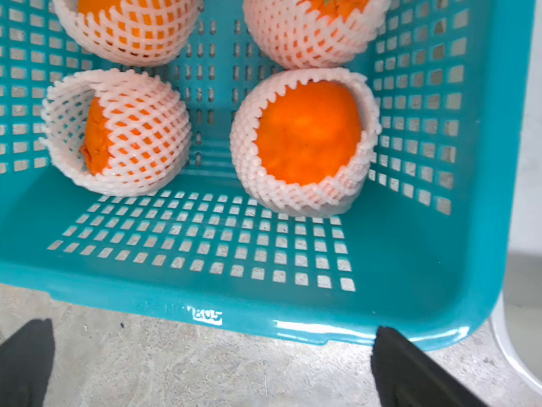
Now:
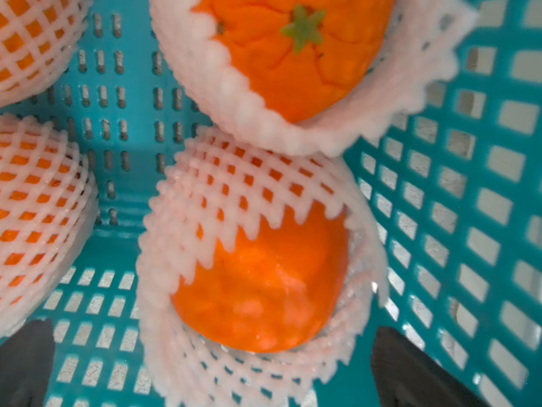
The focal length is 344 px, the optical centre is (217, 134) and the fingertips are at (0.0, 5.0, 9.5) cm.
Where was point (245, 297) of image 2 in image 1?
[299, 150]
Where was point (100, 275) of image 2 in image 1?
[189, 194]
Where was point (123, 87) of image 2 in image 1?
[213, 66]
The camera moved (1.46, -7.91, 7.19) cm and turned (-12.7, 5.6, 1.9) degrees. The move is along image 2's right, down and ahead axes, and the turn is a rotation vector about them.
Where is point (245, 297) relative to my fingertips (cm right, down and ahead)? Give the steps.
In image 1: (299, 150)
Lens distortion: small
Corrected for the turn = (299, 150) rotated by (12.7, -5.6, -1.9) degrees = (264, 71)
Shift in y = 71 − 297 = -226 px
Pixels from centre = 71 − 134 = -63 px
Depth = (focal length × move down − pixels from centre × move ahead) / shift = (344 × (-7.91) − (-63) × 7.19) / (-226) = (-2721.04 − (-452.97)) / (-226) = -2268.07 / (-226) = 10.0 cm
Right of the camera ≈ 0.8 cm
Down from the camera ≈ 4.4 cm
Offset = (right, down, depth) − fingertips = (0.8, 4.4, 10.0) − (0.0, 5.0, 9.5) = (0.8, -0.6, 0.5) cm
Between the fingers? maybe
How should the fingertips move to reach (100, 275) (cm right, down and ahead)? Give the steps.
In image 1: (189, 194)
Lens distortion: small
Corrected for the turn = (189, 194) rotated by (12.7, -5.6, -1.9) degrees = (156, 119)
Shift in y = 119 − 275 = -156 px
Pixels from centre = 119 − 134 = -15 px
Depth = (focal length × move down − pixels from centre × move ahead) / shift = (344 × (-7.91) − (-15) × 7.19) / (-156) = (-2721.04 − (-107.85)) / (-156) = -2613.19 / (-156) = 16.8 cm
Right of the camera ≈ -5.6 cm
Down from the camera ≈ 6.4 cm
Offset = (right, down, depth) − fingertips = (-5.6, 6.4, 16.8) − (0.0, 5.0, 9.5) = (-5.6, 1.4, 7.3) cm
Between the fingers? no
